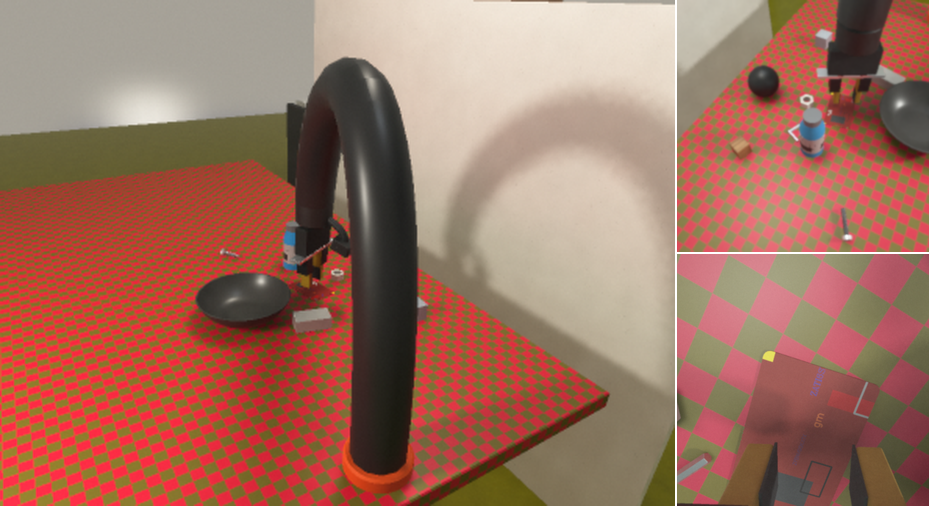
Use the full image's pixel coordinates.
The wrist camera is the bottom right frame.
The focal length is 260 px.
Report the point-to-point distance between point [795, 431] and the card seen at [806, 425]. 7 millimeters
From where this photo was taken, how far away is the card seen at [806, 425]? 121 millimeters
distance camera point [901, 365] 109 millimeters
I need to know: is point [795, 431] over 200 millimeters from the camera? no
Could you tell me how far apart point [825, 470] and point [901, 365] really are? 64 millimeters
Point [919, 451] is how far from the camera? 122 millimeters
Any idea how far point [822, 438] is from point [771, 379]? 38 millimeters
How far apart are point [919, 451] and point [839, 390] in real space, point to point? 51 millimeters
